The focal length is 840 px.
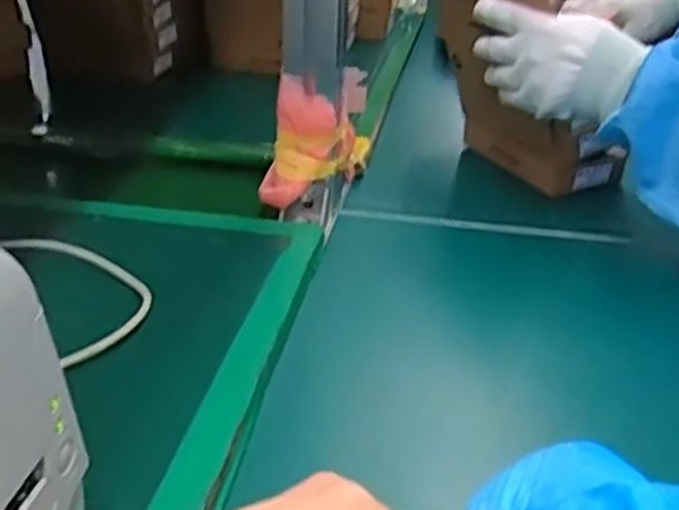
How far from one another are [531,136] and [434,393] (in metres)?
0.237

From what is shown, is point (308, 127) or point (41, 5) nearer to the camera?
point (308, 127)

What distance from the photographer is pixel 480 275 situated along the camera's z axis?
0.676 metres

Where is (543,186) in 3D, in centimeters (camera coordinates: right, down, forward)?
(17.6, -5.9, 72.5)

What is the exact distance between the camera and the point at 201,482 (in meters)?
0.401

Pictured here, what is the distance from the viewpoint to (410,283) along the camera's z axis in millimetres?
698

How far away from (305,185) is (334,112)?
5.8 cm

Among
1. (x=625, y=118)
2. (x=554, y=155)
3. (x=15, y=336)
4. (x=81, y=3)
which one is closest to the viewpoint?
(x=15, y=336)

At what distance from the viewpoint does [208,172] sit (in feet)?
2.423

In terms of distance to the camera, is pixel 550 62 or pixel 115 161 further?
pixel 115 161

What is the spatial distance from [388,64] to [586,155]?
1.165 feet

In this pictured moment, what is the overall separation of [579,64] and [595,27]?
0.030 metres

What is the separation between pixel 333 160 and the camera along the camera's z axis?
629 millimetres

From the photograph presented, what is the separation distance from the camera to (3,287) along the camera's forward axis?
0.265m

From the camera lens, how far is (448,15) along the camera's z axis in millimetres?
705

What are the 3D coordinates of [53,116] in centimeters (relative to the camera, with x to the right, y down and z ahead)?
(-30.1, -14.6, 87.0)

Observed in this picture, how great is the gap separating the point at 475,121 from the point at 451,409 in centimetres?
25.6

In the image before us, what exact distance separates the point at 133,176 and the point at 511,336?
0.357m

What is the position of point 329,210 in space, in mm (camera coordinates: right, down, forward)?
(-8, -35, 651)

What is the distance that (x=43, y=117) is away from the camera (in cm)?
87.0

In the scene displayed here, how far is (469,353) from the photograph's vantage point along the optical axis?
28.16 inches

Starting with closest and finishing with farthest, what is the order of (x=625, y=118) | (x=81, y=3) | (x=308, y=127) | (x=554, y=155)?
(x=625, y=118)
(x=308, y=127)
(x=554, y=155)
(x=81, y=3)
